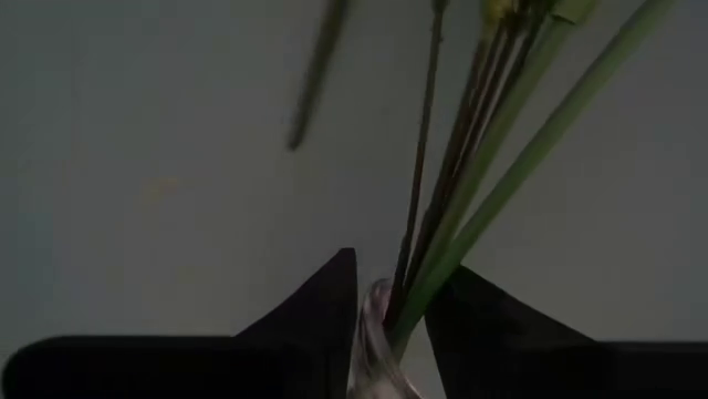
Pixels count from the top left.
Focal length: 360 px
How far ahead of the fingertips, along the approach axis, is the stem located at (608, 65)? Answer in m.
0.017m
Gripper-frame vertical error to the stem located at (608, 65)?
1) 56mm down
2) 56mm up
2
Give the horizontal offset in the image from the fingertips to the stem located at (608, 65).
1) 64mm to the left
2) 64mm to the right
2
